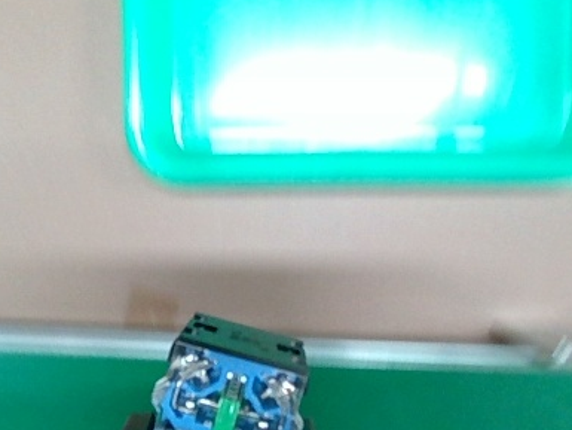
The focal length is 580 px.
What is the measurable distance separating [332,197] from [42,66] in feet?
0.58

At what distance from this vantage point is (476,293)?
0.32 meters

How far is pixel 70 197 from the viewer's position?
12.56 inches

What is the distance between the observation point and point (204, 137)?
315 millimetres

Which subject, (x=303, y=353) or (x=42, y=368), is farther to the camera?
(x=42, y=368)

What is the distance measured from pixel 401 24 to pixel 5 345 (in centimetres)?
25.4

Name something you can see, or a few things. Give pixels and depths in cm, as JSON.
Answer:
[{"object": "shallow green plastic tray", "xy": [376, 158], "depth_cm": 29.8}, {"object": "black-and-blue push-button switch", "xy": [223, 421], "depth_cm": 12.9}]

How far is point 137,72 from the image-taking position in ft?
0.96

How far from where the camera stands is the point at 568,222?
1.034 ft

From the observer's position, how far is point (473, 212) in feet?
1.04

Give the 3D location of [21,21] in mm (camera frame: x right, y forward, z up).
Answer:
(-146, 315, 107)

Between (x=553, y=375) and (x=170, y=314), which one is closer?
(x=553, y=375)

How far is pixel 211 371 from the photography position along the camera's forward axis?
0.13 metres

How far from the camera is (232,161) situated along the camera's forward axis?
0.30m

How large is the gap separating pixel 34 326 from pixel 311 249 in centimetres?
16.5

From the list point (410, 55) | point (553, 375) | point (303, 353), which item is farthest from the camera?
point (410, 55)

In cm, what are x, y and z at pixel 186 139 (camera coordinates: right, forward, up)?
(-5.4, 31.4, 4.1)

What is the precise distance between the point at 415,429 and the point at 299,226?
0.397 ft
